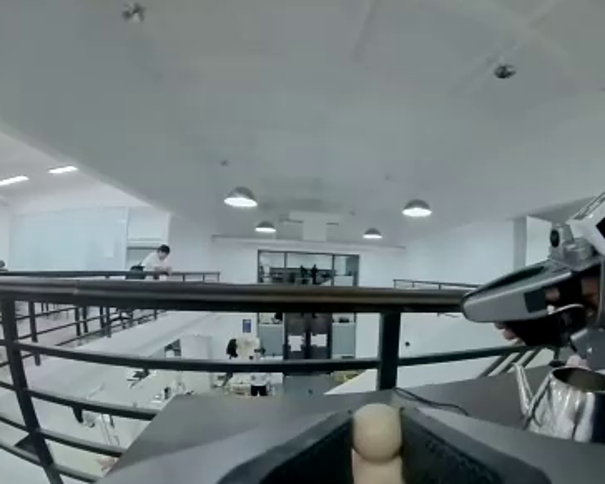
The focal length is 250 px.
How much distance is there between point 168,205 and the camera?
4934mm

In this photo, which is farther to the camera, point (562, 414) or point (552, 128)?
point (552, 128)

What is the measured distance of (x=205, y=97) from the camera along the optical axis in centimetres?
340.0

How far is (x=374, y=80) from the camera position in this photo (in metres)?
2.973

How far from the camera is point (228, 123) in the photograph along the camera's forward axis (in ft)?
13.032

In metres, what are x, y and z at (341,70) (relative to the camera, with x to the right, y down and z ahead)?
(0.382, -2.168, 2.927)

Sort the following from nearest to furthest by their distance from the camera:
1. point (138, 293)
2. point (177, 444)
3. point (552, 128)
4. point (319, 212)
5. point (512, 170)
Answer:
point (177, 444), point (138, 293), point (552, 128), point (512, 170), point (319, 212)

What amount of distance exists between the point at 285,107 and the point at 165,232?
3.359 meters

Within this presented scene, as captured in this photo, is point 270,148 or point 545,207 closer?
point 545,207

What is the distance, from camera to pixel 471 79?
2464mm

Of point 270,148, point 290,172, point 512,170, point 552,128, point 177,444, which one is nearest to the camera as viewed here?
point 177,444

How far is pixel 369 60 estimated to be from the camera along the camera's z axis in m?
2.697

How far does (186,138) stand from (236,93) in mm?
1273

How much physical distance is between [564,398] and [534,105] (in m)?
4.111

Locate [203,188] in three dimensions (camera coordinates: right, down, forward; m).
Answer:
(-2.139, -1.158, 5.545)

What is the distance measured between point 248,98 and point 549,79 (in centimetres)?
390.3

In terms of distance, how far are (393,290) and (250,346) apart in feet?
22.815

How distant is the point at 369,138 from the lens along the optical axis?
4108 mm

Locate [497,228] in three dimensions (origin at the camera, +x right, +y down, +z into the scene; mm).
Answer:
(3422, -357, 3643)

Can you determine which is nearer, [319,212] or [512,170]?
[512,170]

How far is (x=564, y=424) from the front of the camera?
13.7 cm

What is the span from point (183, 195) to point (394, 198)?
4647mm

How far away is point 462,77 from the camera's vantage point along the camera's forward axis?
8.205 ft
